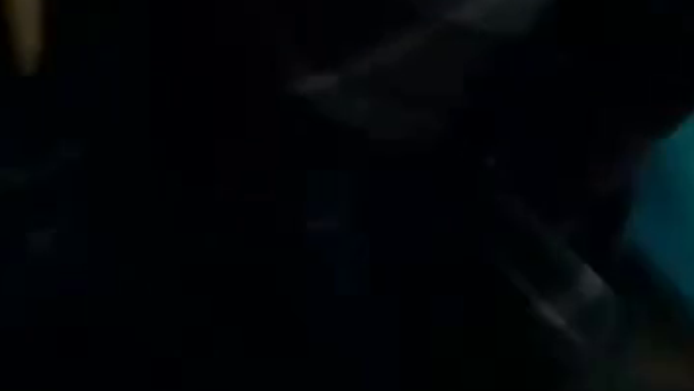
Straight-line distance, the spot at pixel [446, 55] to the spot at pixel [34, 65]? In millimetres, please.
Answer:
Roughly 70 millimetres.
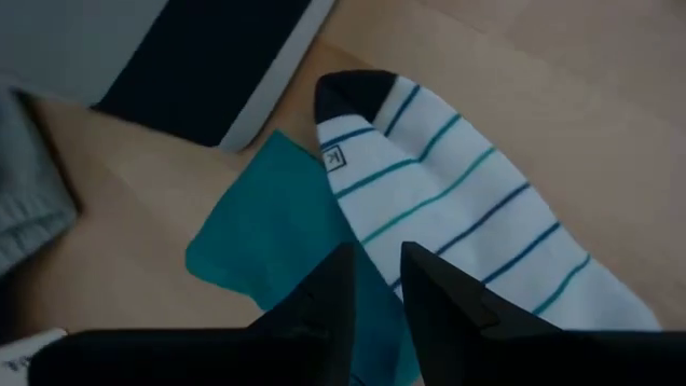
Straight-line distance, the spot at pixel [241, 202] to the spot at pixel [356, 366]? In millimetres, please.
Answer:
Roughly 88 millimetres.
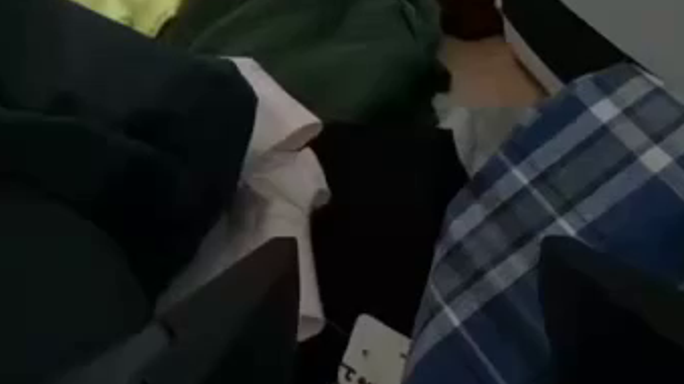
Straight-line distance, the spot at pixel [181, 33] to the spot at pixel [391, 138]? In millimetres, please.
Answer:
Roughly 175 millimetres.
